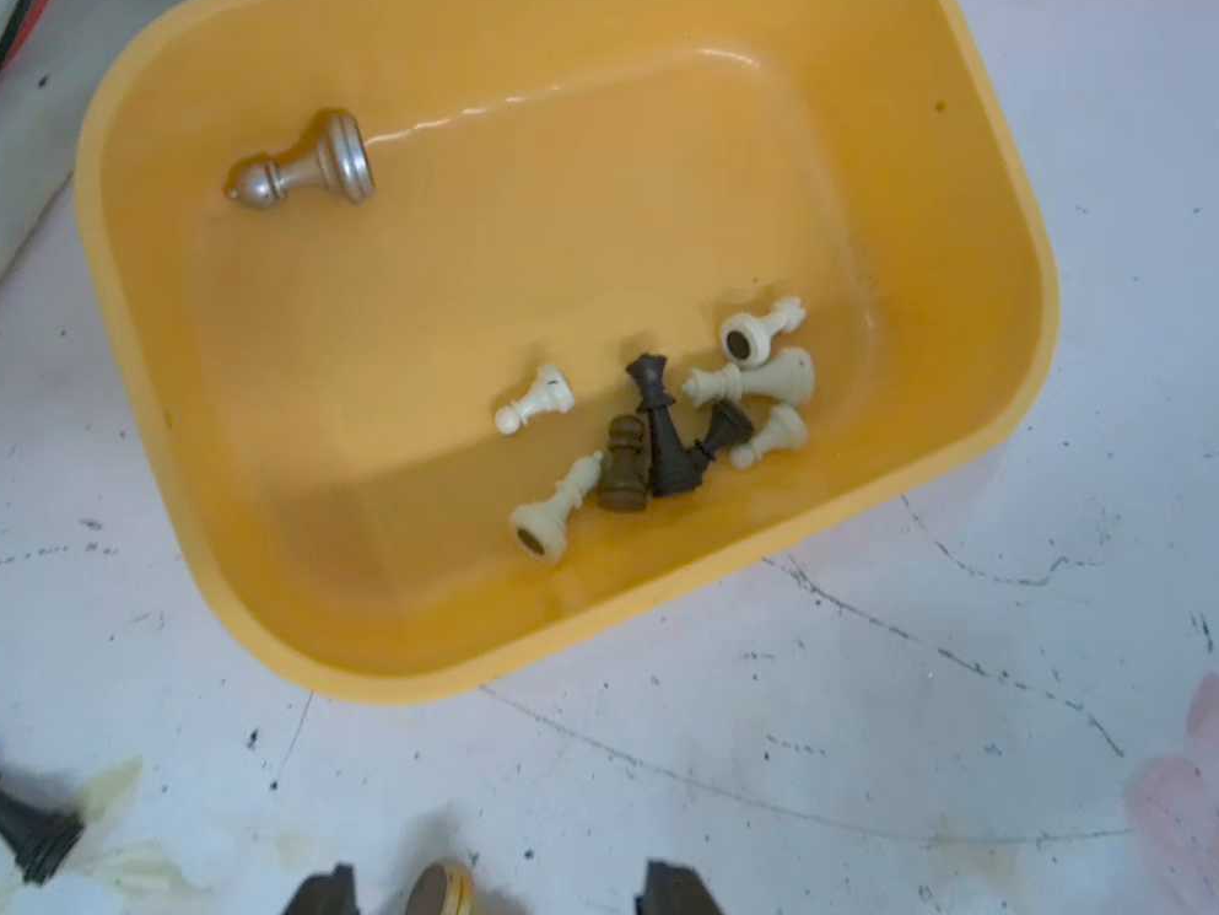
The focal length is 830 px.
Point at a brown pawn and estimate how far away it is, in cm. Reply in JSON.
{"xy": [626, 434], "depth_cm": 25.9}
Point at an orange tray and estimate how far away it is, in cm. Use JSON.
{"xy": [667, 91], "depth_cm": 28.3}
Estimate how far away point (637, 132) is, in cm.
28.0
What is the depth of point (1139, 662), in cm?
30.0
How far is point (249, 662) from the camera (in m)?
0.239
